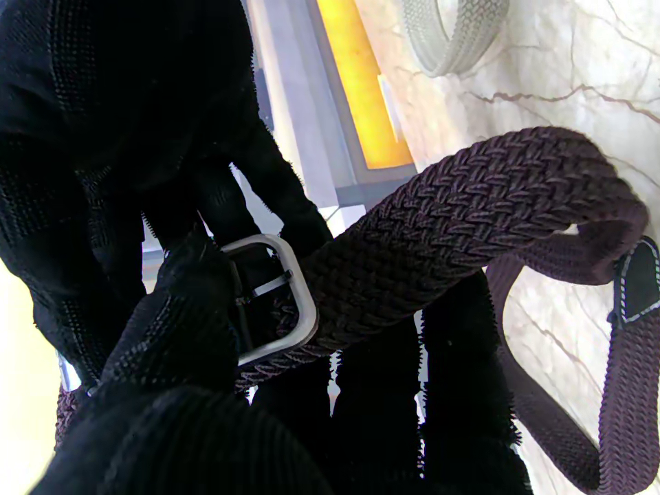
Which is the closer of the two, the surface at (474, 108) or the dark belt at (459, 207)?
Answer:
the dark belt at (459, 207)
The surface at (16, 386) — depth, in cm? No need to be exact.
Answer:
38 centimetres
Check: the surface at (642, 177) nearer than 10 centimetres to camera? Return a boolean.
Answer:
false
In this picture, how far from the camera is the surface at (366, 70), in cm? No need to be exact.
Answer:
59 centimetres
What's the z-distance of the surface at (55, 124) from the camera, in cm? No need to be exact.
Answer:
9 centimetres
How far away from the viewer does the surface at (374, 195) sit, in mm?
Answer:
515 millimetres
